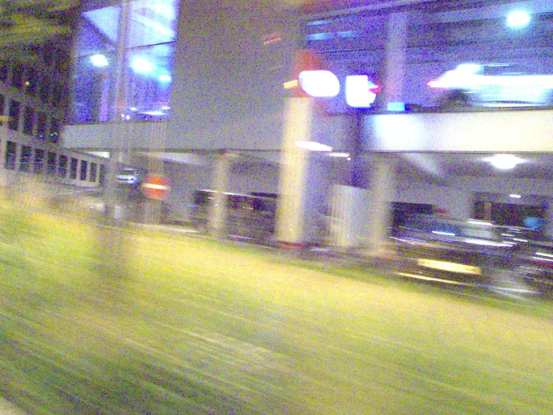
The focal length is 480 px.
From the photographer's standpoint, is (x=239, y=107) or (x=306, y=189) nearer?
(x=306, y=189)

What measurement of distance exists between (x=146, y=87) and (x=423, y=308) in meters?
15.1

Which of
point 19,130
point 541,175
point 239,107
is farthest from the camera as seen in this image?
point 19,130

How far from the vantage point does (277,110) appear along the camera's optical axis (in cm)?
1534

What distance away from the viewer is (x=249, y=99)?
1593cm

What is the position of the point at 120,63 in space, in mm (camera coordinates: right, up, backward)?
(-1372, 1224, -4321)

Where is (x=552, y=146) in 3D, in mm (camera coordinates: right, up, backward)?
(6454, 1366, -11017)

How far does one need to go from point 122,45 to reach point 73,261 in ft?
8.51

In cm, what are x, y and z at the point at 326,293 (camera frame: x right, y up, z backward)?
(72, -120, -693)

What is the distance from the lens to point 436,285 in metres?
7.82

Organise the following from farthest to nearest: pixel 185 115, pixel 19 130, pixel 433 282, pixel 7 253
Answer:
pixel 19 130
pixel 185 115
pixel 433 282
pixel 7 253

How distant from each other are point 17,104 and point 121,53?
44.6 meters

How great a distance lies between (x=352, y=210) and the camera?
1224cm

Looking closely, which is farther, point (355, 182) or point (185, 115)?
point (185, 115)

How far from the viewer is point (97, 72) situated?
21.0 m

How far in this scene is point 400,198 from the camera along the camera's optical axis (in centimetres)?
2509

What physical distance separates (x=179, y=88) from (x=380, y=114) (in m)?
7.96

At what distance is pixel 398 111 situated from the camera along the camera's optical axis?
43.1 feet

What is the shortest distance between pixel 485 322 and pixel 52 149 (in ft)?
167

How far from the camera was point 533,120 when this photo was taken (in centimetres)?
1127

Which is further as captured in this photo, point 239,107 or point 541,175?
point 541,175

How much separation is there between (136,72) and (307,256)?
22.1 feet

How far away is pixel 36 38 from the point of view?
23.2 ft
